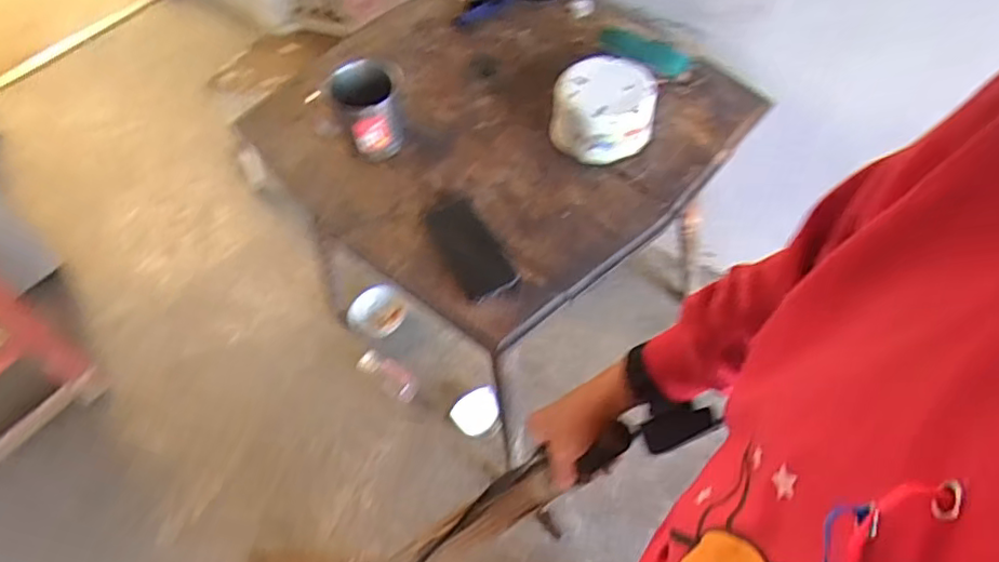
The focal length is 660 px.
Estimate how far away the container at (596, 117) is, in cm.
97.1
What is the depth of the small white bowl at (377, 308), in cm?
158.8
